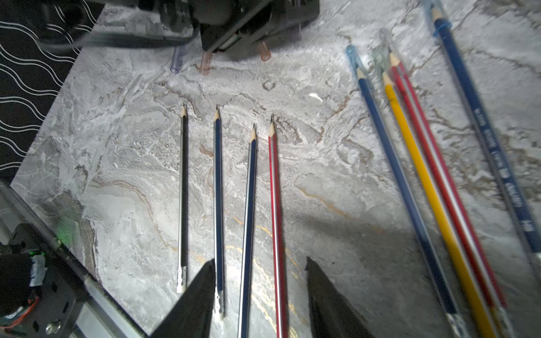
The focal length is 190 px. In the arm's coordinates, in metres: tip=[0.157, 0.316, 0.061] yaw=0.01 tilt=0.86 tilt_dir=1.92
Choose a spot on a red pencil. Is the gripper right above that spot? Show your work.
Red pencil: at (280, 293)
Where the gripper would land: (289, 261)
Gap right in the picture: about -0.007 m
Gap up in the picture: about -0.021 m
Picture right, in the arm's axes = (cos(yaw), sin(yaw)) = (cos(0.01), sin(0.01)) = (1.000, 0.010)
Picture up, in the arm's axes = (-sin(yaw), cos(yaw)) = (-0.010, 1.000)
Move = gap right * picture right + gap up * picture up = -0.007 * (1.000, 0.010) + (-0.021) * (-0.010, 1.000) = (-0.007, -0.021) m
Goal = tip + move = (0.157, 0.316) + (-0.007, -0.021) = (0.150, 0.295) m
Length of the move = sqrt((-0.007)^2 + (-0.021)^2) = 0.022 m
Lined up (within 0.02 m)? 0.022 >= 0.02, so no
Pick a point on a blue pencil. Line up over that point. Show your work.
Blue pencil: at (455, 319)
Where the gripper would land: (289, 261)
Gap right in the picture: about 0.092 m
Gap up in the picture: about -0.023 m
Picture right, in the arm's axes = (cos(yaw), sin(yaw)) = (cos(0.01), sin(0.01)) = (1.000, 0.010)
Picture up, in the arm's axes = (-sin(yaw), cos(yaw)) = (-0.010, 1.000)
Move = gap right * picture right + gap up * picture up = 0.092 * (1.000, 0.010) + (-0.023) * (-0.010, 1.000) = (0.092, -0.022) m
Goal = tip + move = (0.157, 0.316) + (0.092, -0.022) = (0.249, 0.294) m
Length of the move = sqrt(0.092^2 + (-0.022)^2) = 0.095 m
Lined up before the move (within 0.02 m)? 0.095 >= 0.02, so no
